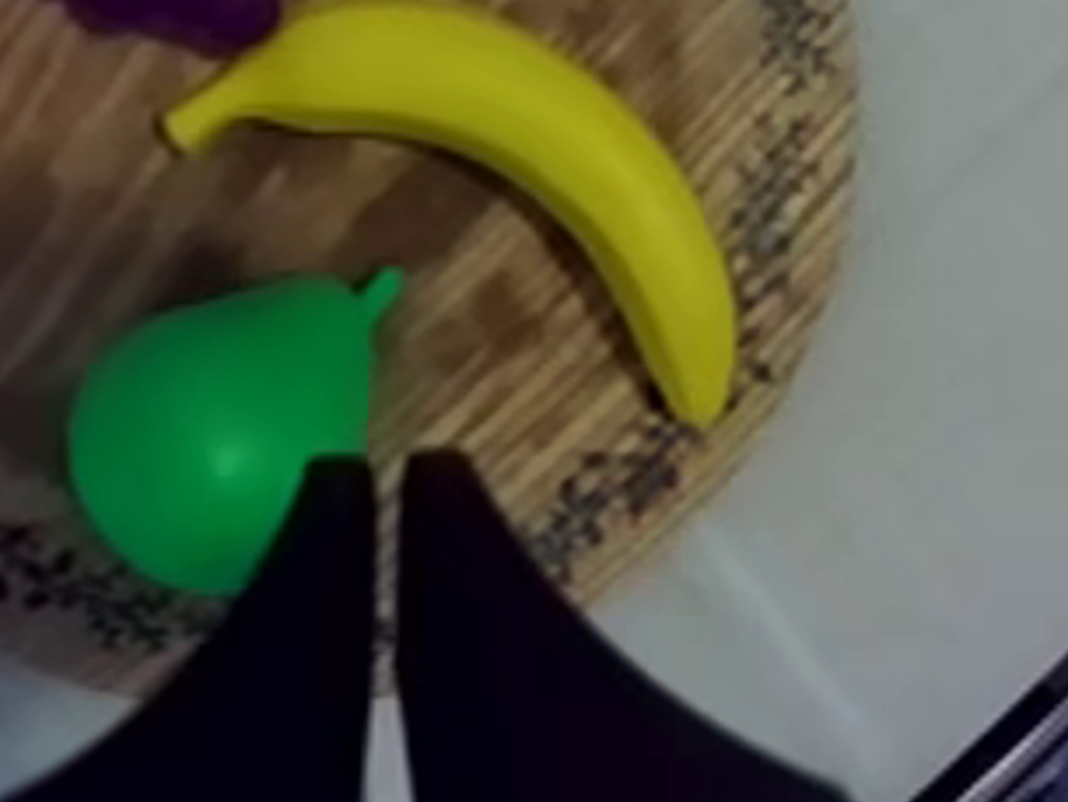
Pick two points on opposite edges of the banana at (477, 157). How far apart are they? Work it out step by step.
Actual span ≈ 13.8 cm
Edge pixels: (263, 43), (730, 292)
Span in pixels = √((730 - 263)² + (292 - 43)²) = 529 px
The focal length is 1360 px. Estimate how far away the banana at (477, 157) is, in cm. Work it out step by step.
Distance from the camera = focal length × actual span / span in pixels = 1360 × 13.8 / 529 = 35.5 cm
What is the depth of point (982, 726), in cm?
39.5
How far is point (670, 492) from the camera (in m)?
0.368
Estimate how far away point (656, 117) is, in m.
0.375
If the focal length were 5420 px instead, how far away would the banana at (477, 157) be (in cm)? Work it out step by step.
Distance from the camera = focal length × actual span / span in pixels = 5420 × 13.8 / 529 = 141.4 cm
